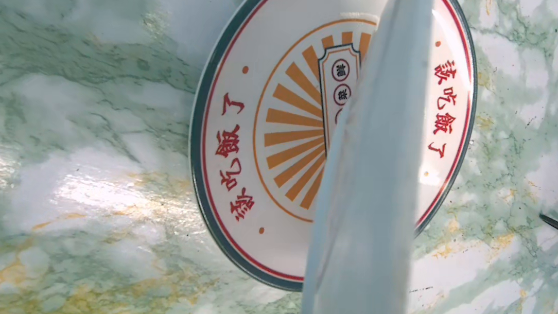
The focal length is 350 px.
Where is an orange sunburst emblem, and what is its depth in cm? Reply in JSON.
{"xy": [313, 82], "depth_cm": 18.0}
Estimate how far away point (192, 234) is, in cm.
18.0
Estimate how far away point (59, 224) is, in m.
0.148
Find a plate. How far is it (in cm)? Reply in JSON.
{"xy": [278, 84], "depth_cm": 17.1}
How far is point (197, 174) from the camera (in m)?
0.158
